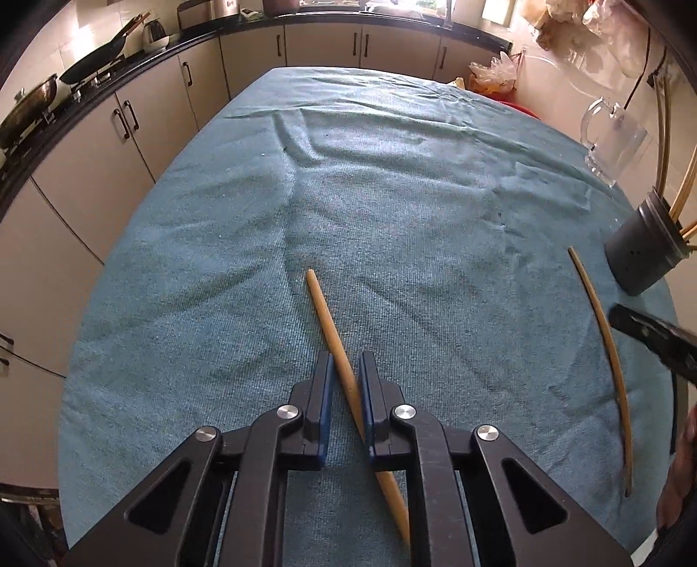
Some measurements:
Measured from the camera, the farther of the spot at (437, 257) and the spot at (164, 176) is the spot at (164, 176).
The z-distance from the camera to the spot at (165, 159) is 81.1cm.
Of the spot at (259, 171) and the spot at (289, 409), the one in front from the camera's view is the spot at (289, 409).
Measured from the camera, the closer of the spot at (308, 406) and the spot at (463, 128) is the spot at (308, 406).
